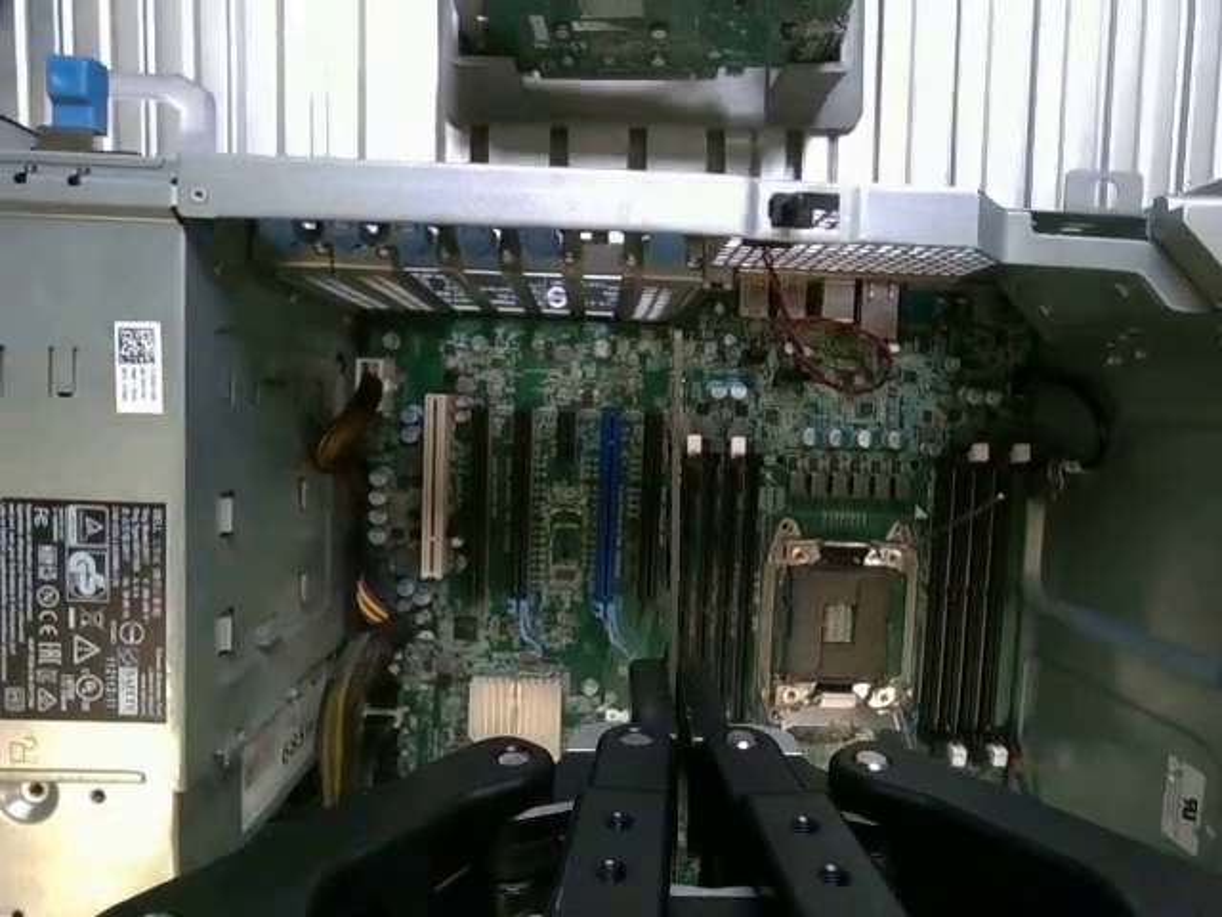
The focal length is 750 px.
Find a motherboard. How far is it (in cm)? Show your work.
Location: (736, 491)
Endpoints: (364, 530), (1013, 518)
Size in the image = sqrt((1013 - 364)**2 + (530 - 518)**2) = 649 px
Actual size ~ 31.4 cm
Distance = focal length * actual size / size in the image = 750 * 31.4 / 649 = 36.3 cm
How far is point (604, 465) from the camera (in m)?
0.359
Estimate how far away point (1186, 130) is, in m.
0.385
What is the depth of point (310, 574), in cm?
31.4
